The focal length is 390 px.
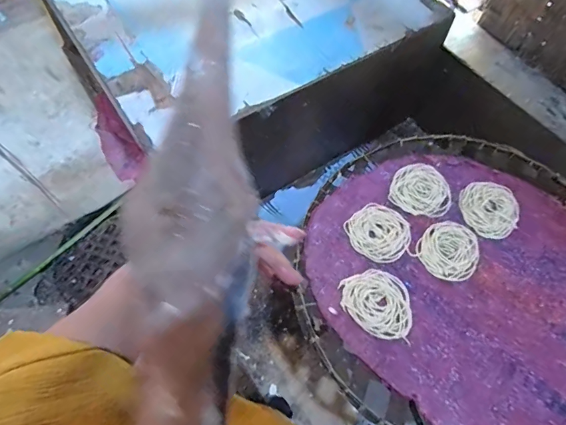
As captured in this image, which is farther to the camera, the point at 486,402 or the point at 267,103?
the point at 267,103

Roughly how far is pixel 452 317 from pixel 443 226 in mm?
110

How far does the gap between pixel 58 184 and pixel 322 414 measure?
1190 mm

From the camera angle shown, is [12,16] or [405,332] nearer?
[405,332]

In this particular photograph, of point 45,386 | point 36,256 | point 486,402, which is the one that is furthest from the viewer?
point 36,256

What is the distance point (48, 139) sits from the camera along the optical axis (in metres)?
1.18

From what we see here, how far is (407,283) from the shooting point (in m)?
0.45

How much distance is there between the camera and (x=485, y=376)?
0.40m

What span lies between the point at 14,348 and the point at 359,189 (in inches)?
15.11

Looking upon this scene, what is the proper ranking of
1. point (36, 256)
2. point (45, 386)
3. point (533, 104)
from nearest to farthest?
1. point (45, 386)
2. point (533, 104)
3. point (36, 256)

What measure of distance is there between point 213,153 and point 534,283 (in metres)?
0.42

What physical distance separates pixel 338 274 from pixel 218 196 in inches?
10.81

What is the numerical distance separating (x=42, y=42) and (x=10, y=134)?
288mm

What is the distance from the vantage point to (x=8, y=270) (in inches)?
58.45

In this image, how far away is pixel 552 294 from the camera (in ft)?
1.45

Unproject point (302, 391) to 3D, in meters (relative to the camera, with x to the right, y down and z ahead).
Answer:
(0.029, 0.261, 0.577)

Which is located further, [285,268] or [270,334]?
[270,334]

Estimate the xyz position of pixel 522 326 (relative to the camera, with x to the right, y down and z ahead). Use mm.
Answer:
(259, 124, 427)

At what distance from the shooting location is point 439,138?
1.777 feet

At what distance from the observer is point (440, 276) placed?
0.45 meters

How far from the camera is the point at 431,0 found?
0.63m

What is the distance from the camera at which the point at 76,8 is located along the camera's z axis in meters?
0.60

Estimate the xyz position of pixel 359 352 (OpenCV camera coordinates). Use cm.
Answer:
(7.8, 14.2, 40.2)
